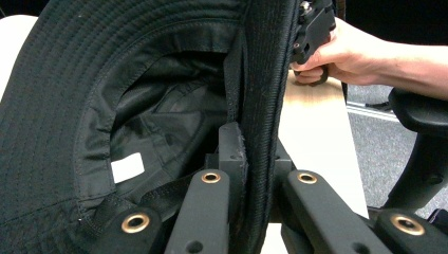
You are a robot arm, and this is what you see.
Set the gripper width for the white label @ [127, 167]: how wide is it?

2.8 centimeters

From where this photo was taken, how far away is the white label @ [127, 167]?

22.6 centimeters

